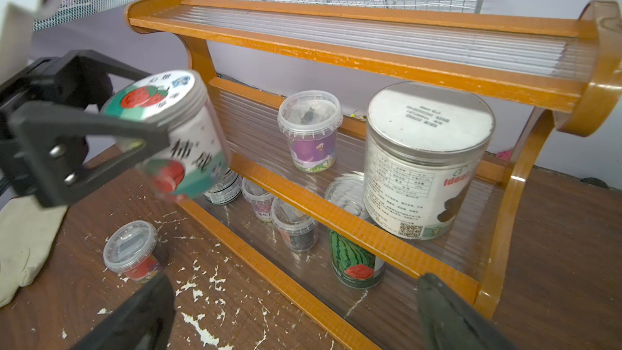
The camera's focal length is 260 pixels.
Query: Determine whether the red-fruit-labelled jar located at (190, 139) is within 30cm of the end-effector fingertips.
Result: Yes.
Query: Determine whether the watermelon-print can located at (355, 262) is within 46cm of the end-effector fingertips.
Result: Yes.
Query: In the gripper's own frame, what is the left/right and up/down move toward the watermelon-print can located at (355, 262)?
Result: 7.0cm right / 15.5cm down.
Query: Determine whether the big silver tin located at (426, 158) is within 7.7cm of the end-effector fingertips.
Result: No.
